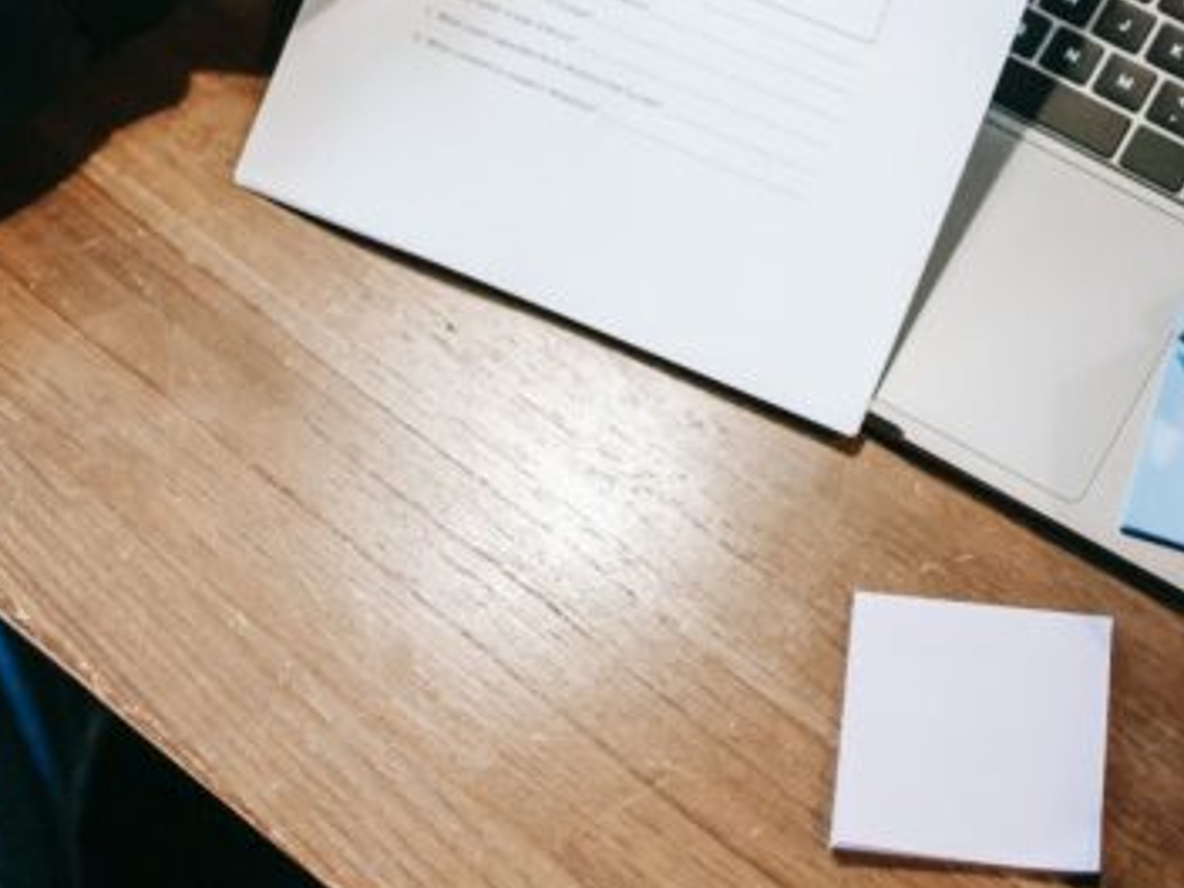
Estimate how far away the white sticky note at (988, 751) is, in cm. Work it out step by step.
Opposite edges: (977, 602), (977, 868)
Real size: about 10.2 cm
Apparent size = 868 - 602 = 266 px
Focal length: about 1570 px
Distance = focal length * real size / apparent size = 1570 * 10.2 / 266 = 60.2 cm
